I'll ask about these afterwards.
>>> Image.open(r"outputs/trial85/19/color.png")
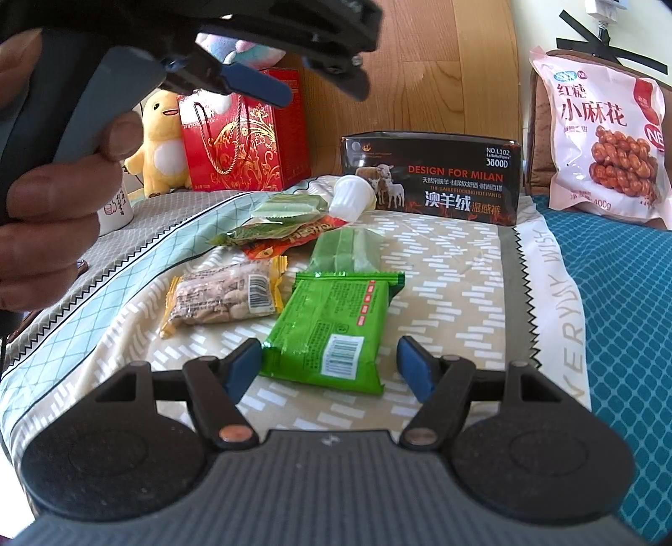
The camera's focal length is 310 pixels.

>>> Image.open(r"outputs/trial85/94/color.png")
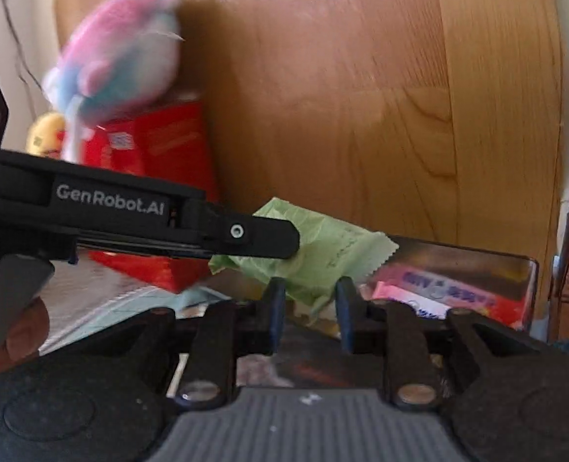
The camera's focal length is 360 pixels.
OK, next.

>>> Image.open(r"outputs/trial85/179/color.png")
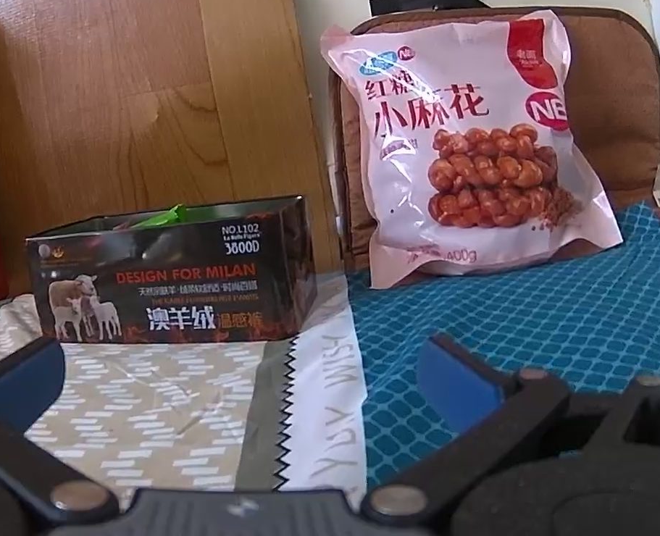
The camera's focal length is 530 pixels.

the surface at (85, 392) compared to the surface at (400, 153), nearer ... The surface at (85, 392).
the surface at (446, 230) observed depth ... 0.401 m.
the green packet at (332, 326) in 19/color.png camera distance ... 0.139 m.
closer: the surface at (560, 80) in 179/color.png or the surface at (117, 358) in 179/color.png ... The surface at (117, 358) in 179/color.png.
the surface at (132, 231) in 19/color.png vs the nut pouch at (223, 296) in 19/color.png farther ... The surface at (132, 231) in 19/color.png.
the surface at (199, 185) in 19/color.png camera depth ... 0.531 m.
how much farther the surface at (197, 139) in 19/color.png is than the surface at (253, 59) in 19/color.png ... 0.108 m.
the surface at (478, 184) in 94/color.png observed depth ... 0.271 m.
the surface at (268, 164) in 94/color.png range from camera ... 0.377 m.
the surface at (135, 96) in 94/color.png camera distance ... 0.322 m.
